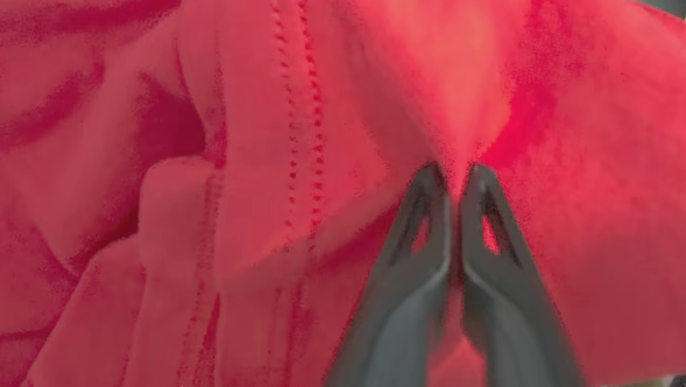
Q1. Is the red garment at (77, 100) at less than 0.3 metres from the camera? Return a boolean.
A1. true

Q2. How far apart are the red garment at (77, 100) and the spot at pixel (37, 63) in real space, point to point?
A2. 0.011 metres

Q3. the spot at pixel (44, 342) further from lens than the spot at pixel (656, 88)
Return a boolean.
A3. true

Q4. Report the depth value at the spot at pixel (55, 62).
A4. 0.137 metres

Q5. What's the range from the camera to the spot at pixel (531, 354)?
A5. 0.068 metres

